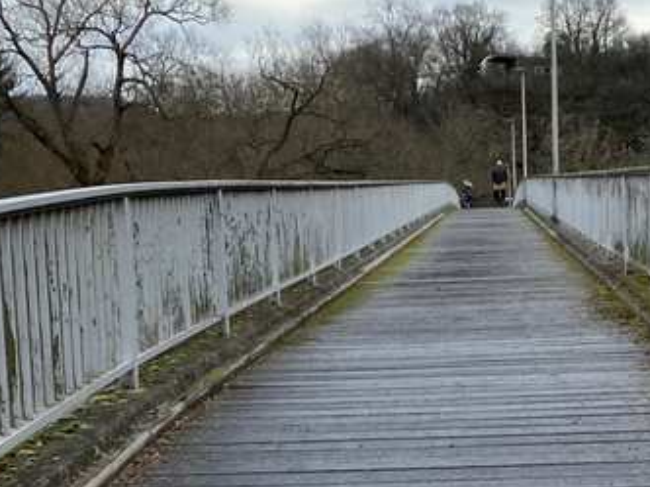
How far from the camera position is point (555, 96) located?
3930cm

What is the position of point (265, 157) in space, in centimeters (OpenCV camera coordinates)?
(-234, -337, 5828)

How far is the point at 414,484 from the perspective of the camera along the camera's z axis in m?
5.66

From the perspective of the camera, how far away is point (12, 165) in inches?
2334

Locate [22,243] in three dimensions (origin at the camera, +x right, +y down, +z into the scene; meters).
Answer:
(-1.14, 0.00, 5.60)

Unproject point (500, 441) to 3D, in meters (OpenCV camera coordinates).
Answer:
(0.78, 0.88, 6.45)

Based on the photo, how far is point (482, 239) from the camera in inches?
1029

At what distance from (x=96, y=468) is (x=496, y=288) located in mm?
9352

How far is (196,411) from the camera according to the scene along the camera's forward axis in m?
7.41

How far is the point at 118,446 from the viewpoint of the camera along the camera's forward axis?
20.5ft

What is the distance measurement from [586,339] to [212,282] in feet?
8.49

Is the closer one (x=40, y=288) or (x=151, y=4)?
(x=40, y=288)

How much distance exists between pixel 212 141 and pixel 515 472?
5161 cm

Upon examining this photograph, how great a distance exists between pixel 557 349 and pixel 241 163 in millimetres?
47942

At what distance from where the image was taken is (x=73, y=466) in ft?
18.5

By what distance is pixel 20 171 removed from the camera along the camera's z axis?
59.2 metres

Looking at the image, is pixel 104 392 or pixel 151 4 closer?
pixel 104 392

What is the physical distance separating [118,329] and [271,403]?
102 centimetres

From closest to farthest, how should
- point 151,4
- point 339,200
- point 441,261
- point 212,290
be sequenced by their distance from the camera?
point 212,290
point 339,200
point 441,261
point 151,4

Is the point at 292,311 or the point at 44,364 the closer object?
the point at 44,364

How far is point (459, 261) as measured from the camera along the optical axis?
20.0m

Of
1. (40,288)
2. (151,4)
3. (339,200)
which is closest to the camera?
(40,288)

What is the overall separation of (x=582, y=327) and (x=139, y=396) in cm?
459
